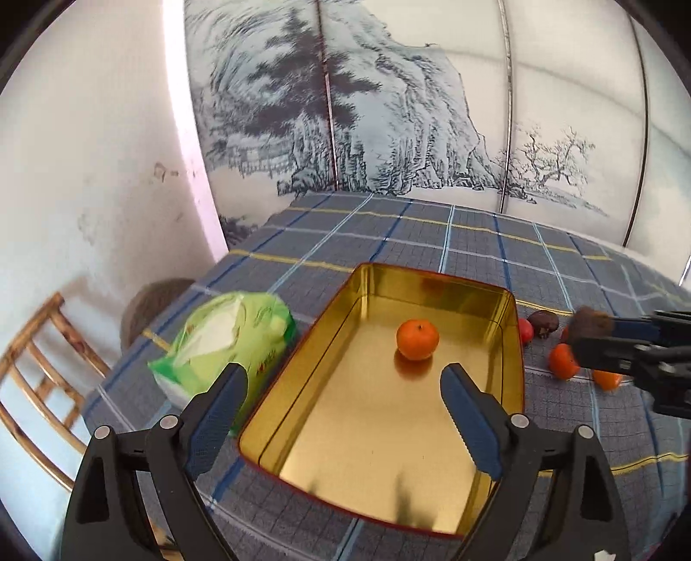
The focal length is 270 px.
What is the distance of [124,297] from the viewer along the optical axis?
65.0cm

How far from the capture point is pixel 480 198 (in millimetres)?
647

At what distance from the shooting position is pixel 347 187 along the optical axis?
739 mm

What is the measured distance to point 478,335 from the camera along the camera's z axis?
0.259 m

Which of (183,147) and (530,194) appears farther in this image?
(183,147)

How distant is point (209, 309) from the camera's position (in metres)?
0.231

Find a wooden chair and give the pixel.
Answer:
[39, 367]

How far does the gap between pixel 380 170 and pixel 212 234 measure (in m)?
0.709

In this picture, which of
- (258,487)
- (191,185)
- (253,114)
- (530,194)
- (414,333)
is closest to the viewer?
(258,487)

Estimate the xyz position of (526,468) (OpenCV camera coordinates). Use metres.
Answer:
(0.047, 0.045, 0.046)

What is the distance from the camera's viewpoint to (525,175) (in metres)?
0.559

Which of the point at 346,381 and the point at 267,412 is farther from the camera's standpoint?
the point at 346,381

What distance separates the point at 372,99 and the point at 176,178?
2.357 ft

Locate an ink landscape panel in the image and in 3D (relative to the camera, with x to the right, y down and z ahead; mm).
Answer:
[389,130], at (120, -434, 602)

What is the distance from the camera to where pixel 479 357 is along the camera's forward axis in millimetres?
237

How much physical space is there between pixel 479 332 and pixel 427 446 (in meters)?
0.143

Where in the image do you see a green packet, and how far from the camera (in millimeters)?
[229, 337], 207 millimeters

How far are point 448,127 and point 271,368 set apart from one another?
68.8 centimetres

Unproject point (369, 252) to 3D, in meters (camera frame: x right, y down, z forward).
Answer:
(0.040, -0.064, 0.411)

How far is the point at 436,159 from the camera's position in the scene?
2.034ft
